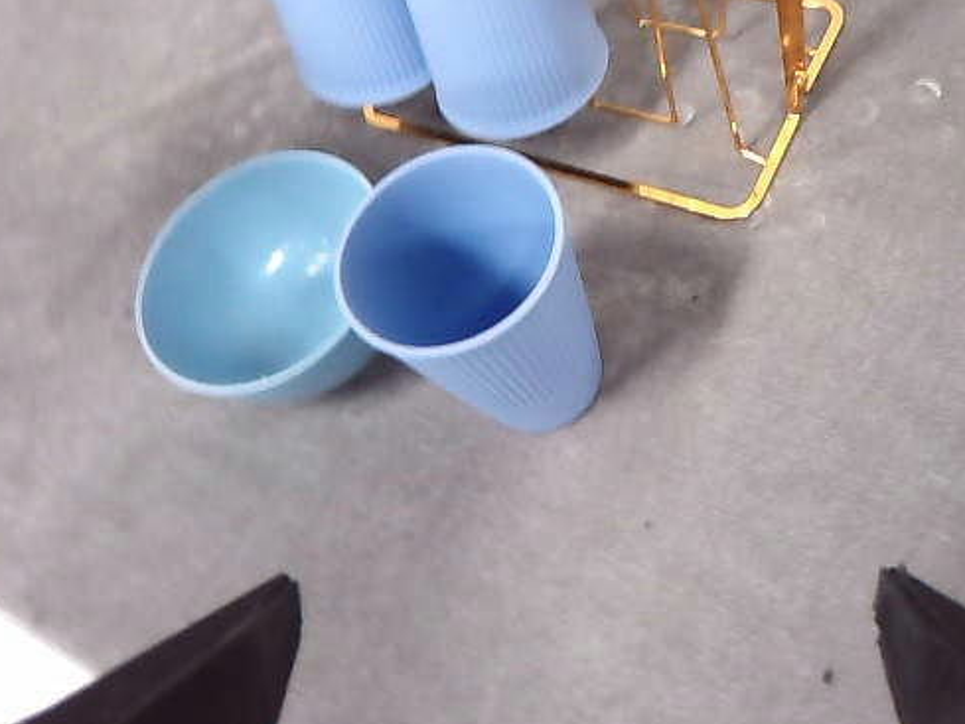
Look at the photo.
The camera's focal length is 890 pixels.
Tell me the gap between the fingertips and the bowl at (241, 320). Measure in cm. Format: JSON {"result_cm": 35.3}
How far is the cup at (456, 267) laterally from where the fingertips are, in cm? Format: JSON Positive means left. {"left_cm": 5.2}
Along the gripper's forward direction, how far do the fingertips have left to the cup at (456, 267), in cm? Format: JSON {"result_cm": 24.1}
